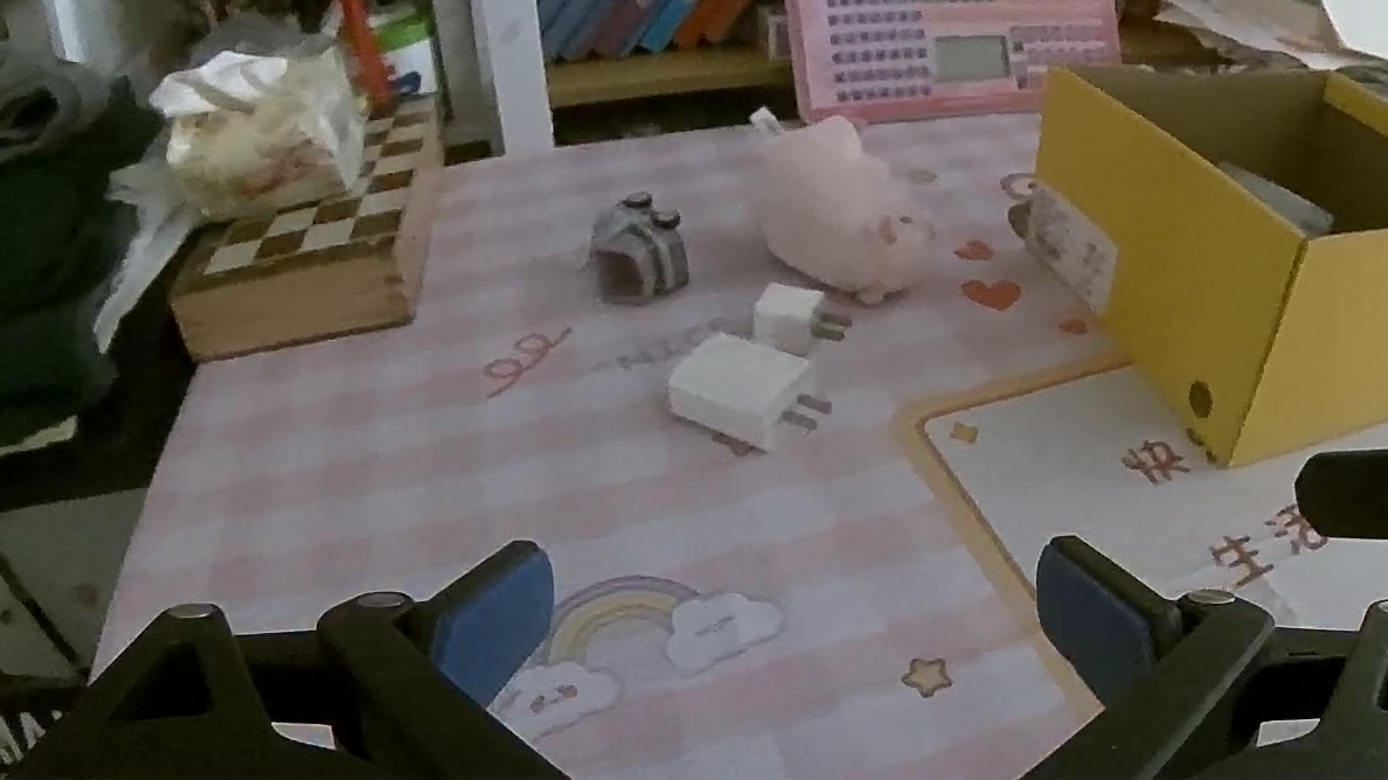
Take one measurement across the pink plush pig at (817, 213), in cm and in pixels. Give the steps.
Real size ≈ 7.7 cm
Opposite edges: (773, 252), (880, 158)
Apparent size = √((880 − 773)² + (252 − 158)²) = 142 px
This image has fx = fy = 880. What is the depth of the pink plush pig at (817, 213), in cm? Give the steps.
Distance = focal length × real size ÷ apparent size = 880 × 7.7 ÷ 142 = 47.7 cm
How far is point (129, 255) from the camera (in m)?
0.418
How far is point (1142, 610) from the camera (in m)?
0.103
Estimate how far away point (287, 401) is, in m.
0.391
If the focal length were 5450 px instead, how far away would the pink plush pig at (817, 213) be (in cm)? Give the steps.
Distance = focal length × real size ÷ apparent size = 5450 × 7.7 ÷ 142 = 295.5 cm
